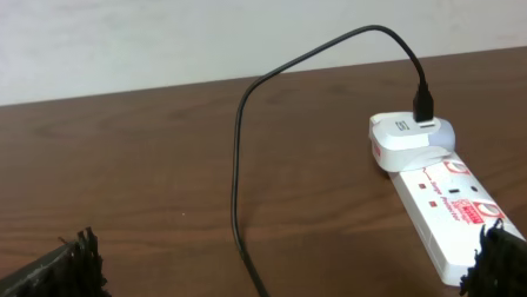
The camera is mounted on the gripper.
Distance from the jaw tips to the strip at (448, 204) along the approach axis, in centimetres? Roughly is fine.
Estimated 18 cm.
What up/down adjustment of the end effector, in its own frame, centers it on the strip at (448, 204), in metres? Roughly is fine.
It's 0.11 m down in the gripper's frame.
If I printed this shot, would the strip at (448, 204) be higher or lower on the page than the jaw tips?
In the shot, the strip at (448, 204) appears higher than the jaw tips.
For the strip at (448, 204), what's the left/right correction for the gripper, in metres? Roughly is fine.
That's 0.13 m to the right.
